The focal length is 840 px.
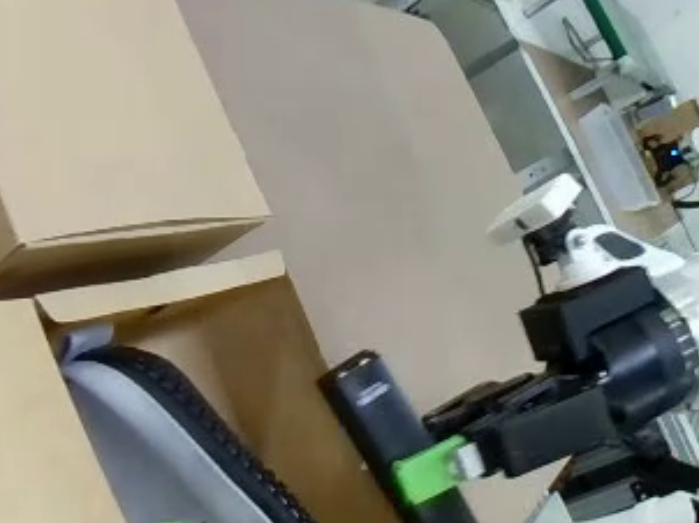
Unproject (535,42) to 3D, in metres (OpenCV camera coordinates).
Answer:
(0.489, -0.588, 2.154)

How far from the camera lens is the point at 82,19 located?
425mm

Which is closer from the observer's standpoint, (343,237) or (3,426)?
(3,426)

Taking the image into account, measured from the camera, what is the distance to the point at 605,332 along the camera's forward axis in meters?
0.44

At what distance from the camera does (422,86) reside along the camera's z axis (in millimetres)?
1026

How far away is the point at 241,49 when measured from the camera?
72.0 cm

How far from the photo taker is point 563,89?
2212 millimetres

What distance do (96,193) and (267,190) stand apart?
280 millimetres

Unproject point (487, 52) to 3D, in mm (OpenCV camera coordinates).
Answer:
(436, -679, 2631)

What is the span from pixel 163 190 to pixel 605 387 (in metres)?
0.25

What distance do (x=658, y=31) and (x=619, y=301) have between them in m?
3.23

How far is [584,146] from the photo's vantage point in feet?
7.20

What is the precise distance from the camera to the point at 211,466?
351 millimetres

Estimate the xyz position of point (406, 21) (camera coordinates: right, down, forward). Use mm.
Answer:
(72, -317, 1080)

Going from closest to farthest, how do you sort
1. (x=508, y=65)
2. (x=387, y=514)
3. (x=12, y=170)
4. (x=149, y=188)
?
(x=12, y=170), (x=149, y=188), (x=387, y=514), (x=508, y=65)

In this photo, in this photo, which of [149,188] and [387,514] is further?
[387,514]

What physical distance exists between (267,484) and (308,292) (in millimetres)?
292

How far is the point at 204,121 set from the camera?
47.5 centimetres

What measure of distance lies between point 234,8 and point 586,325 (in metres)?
0.47

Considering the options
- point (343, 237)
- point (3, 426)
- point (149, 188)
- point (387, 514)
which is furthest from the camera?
point (343, 237)

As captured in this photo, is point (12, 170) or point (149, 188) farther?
point (149, 188)

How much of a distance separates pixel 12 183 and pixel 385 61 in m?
0.68

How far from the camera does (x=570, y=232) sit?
470 mm
